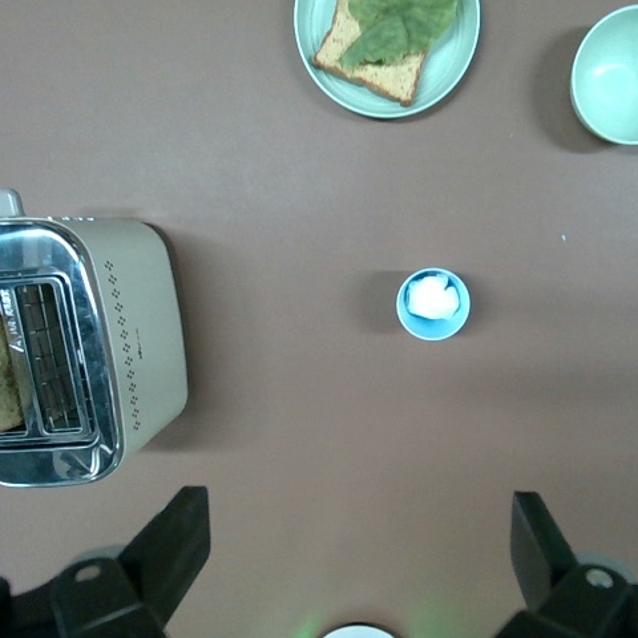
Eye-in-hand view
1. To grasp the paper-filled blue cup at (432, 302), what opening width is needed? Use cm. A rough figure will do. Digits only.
8
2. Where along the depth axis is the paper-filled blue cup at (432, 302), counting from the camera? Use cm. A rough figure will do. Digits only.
57
